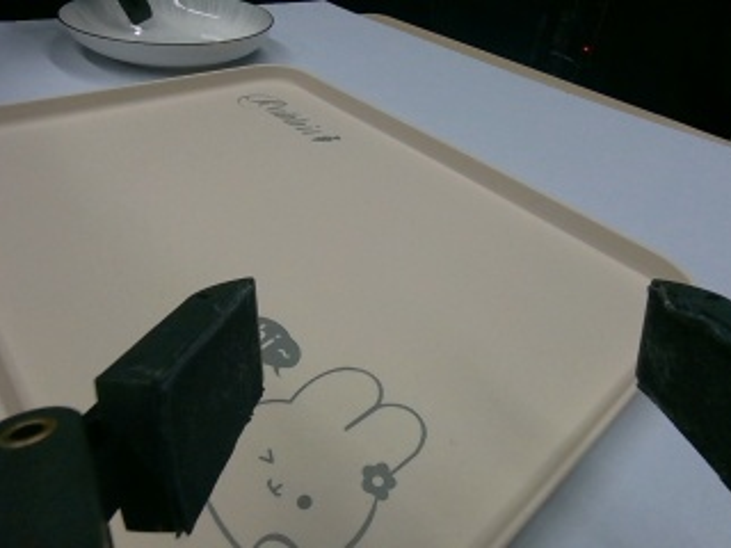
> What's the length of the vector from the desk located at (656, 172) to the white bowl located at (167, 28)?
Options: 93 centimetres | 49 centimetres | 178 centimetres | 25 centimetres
49 centimetres
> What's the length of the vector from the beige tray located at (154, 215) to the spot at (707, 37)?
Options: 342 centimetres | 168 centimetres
168 centimetres
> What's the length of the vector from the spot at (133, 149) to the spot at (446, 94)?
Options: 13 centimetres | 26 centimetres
26 centimetres
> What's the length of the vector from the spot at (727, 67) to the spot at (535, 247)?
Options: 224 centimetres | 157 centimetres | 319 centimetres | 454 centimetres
157 centimetres
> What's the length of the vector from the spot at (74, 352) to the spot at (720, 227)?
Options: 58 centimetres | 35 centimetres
35 centimetres
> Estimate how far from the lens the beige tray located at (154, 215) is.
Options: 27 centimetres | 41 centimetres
27 centimetres
